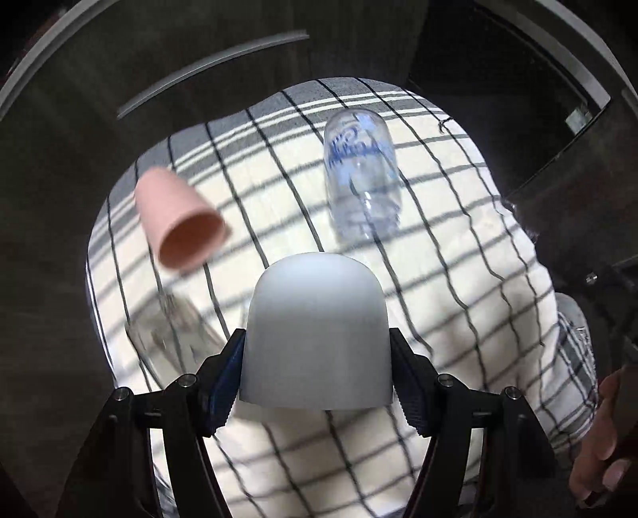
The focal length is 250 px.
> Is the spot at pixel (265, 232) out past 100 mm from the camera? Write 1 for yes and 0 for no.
1
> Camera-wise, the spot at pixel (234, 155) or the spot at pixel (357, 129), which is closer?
The spot at pixel (357, 129)
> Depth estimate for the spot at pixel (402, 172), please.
Approx. 260 mm
